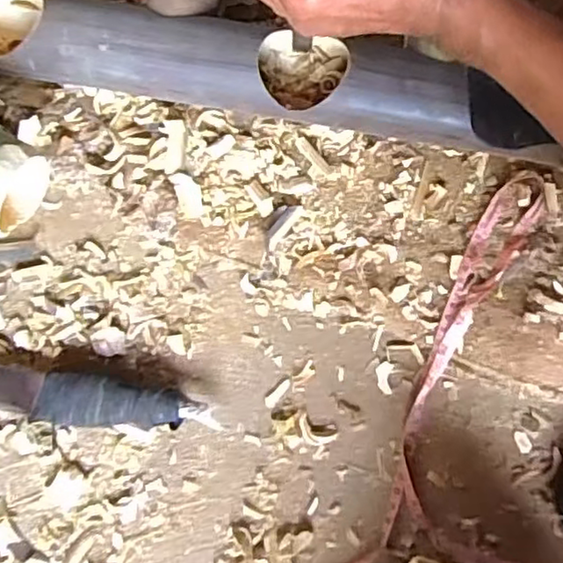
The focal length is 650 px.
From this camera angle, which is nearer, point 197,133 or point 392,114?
point 392,114

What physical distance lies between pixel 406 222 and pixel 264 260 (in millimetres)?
117

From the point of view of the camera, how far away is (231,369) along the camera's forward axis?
0.518 m

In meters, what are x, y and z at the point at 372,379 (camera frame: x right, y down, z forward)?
(0.069, 0.071, 0.511)

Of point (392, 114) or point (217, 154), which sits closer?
point (392, 114)

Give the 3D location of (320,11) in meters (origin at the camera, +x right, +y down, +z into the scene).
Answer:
(0.021, -0.147, 0.333)

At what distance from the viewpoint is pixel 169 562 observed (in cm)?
50.3

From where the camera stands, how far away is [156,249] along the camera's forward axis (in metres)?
0.530

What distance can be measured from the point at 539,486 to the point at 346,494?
0.138 meters

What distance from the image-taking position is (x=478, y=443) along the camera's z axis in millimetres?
503

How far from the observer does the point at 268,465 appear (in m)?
0.507

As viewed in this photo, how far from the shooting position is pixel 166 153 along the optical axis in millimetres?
526

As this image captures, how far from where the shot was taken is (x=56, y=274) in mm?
529

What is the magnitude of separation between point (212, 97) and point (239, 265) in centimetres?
13.4

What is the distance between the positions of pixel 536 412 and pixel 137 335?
1.001 ft

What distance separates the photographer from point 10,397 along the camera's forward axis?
50.4cm

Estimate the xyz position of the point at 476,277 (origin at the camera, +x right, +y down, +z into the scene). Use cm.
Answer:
(15.0, -0.5, 50.4)

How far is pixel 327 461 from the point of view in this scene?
0.507 metres

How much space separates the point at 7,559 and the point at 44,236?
0.229m

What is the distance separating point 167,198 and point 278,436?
0.199 m
